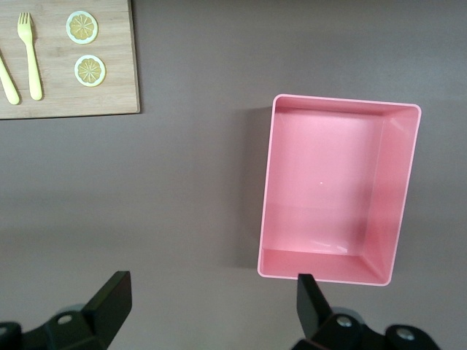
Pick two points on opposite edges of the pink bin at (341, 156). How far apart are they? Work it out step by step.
True size ≈ 25.1 cm
Opposite edges: (266, 183), (405, 196)
Size in the image = sqrt((405 - 266)^2 + (196 - 183)^2) = 140 px
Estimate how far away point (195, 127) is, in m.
0.570
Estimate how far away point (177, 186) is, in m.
0.591
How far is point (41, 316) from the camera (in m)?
0.651
